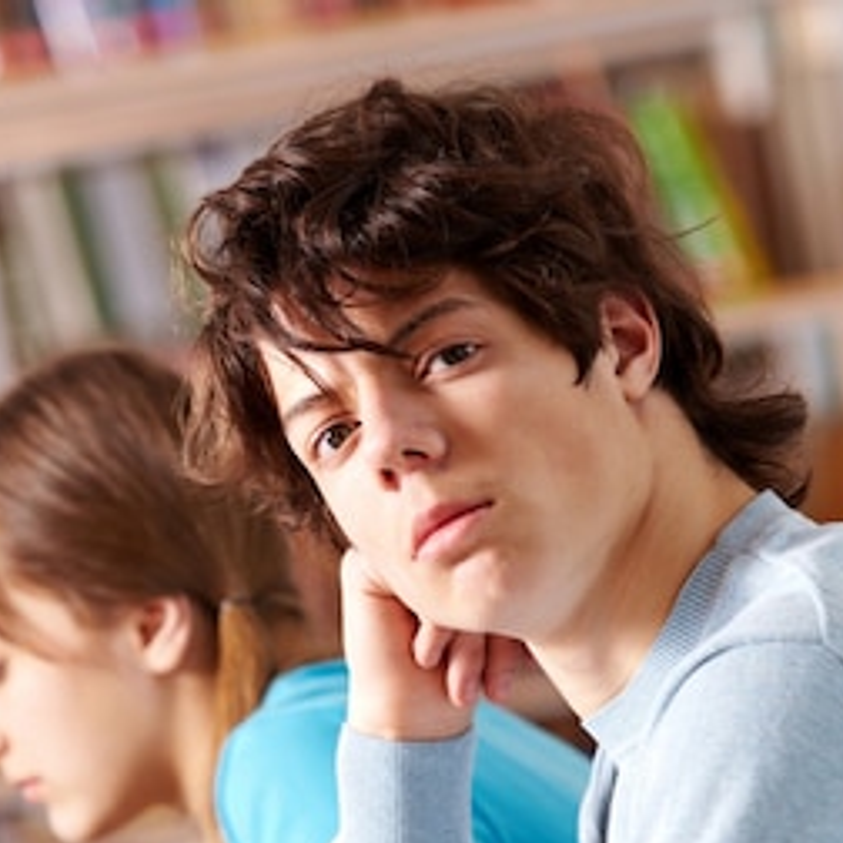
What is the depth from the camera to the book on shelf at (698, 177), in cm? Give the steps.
Edges: (643, 87), (747, 292)
Real size parallel to the image plane ≈ 25.3 cm
Apparent size = √((747 - 643)² + (292 - 87)²) = 230 px
Focal length ≈ 4890 px
Distance = focal length · real size / apparent size = 4890 · 25.3 / 230 = 537.9 cm
